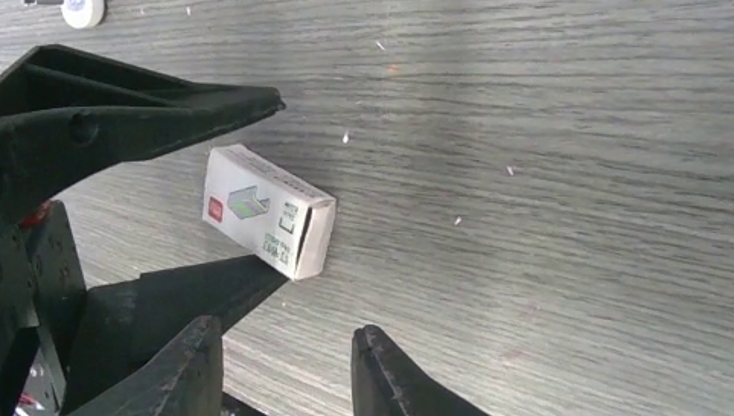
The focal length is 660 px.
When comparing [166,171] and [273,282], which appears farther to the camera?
[166,171]

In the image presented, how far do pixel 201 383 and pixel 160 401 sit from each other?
2.0cm

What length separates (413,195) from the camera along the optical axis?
0.692 feet

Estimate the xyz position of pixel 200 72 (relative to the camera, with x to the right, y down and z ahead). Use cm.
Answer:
(-6.8, -5.5, 26.8)

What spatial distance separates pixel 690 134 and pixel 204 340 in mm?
117

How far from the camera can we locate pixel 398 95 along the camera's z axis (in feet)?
0.679

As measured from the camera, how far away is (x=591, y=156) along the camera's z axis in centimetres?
17.3

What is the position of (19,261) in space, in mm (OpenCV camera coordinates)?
(-95, 14, 170)

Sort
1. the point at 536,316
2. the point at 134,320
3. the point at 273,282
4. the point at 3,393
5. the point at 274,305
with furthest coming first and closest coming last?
the point at 274,305
the point at 273,282
the point at 134,320
the point at 536,316
the point at 3,393

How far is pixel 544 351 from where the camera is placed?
0.628ft

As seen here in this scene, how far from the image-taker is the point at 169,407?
8.7cm

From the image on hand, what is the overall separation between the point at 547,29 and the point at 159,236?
8.30 inches

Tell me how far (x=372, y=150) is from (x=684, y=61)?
0.093 metres

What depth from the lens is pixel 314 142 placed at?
234mm

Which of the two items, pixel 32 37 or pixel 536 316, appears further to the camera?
pixel 32 37

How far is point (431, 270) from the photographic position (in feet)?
0.694

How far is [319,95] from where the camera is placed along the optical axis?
0.228m

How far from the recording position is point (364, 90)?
215 mm

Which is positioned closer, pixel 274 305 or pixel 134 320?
pixel 134 320

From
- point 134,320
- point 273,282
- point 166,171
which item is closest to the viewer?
point 134,320

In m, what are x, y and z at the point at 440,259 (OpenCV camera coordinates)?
(0.023, 0.016, 0.209)

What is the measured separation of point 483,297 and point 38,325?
0.436ft

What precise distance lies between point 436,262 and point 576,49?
7.5 cm
